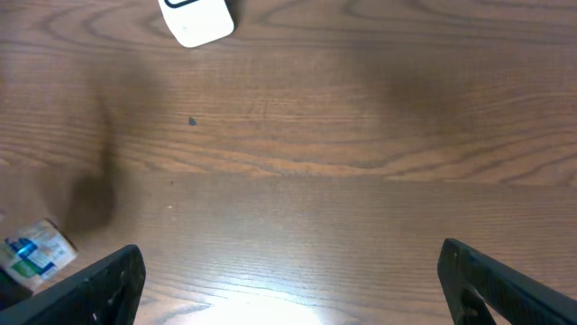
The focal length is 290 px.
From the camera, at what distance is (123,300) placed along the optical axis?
83 millimetres

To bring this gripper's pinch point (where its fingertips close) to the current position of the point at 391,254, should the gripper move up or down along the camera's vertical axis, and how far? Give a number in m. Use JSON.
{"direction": "down", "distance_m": 0.084}

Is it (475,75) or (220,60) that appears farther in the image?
(220,60)

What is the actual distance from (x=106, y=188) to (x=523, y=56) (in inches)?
24.50

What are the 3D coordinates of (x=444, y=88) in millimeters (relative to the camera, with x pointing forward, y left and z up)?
(398, -217, 99)

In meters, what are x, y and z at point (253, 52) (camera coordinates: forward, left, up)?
(0.447, 0.049, 0.166)

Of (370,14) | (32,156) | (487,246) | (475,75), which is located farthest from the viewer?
(32,156)

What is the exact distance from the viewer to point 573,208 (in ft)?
1.156

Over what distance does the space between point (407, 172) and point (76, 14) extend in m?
0.605

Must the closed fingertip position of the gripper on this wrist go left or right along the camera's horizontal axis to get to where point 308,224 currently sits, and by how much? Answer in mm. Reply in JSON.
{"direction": "right", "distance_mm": 31}

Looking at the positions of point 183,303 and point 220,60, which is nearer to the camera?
point 183,303

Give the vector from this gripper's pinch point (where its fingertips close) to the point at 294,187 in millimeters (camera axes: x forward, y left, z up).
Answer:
(309, -12, -1)

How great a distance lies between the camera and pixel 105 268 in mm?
77

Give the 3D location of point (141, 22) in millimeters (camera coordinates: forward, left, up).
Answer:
(485, 241, 232)

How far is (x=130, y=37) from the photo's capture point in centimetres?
48.3

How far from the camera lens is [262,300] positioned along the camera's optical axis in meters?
0.384

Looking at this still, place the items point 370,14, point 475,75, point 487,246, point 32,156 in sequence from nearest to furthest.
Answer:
point 487,246 < point 475,75 < point 370,14 < point 32,156

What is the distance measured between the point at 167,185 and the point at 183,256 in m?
0.105

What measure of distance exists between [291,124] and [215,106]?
12.0cm

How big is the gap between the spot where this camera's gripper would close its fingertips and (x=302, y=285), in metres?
0.313

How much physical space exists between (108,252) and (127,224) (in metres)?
0.048

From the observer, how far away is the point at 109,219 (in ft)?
1.419

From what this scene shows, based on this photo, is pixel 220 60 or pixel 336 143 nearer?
pixel 336 143

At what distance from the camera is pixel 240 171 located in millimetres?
418

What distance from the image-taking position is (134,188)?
1.430 feet

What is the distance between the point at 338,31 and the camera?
434 mm

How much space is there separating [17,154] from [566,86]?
0.813 meters
